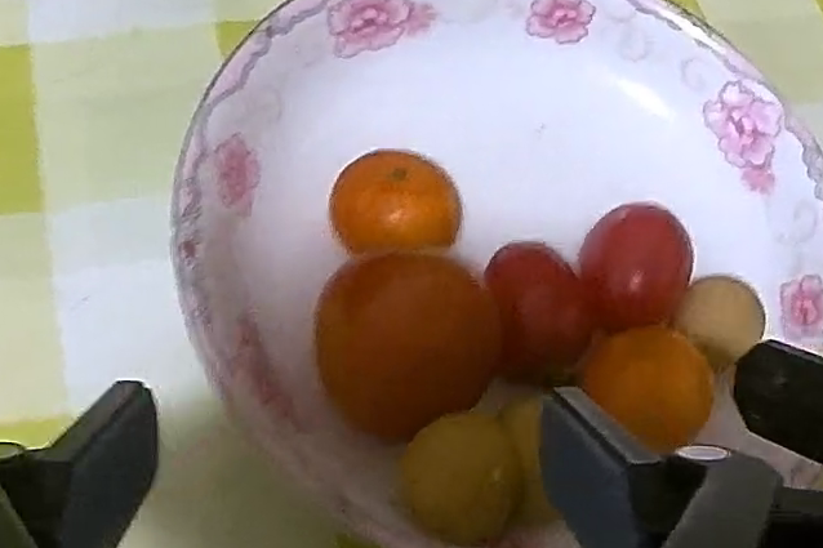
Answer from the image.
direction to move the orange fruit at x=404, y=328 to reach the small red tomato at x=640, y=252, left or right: right
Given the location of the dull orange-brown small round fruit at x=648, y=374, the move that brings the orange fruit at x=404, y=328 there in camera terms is 58 millimeters right, 14 millimeters down and 13 millimeters forward.
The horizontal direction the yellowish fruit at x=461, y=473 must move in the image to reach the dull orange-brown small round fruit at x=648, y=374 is right.
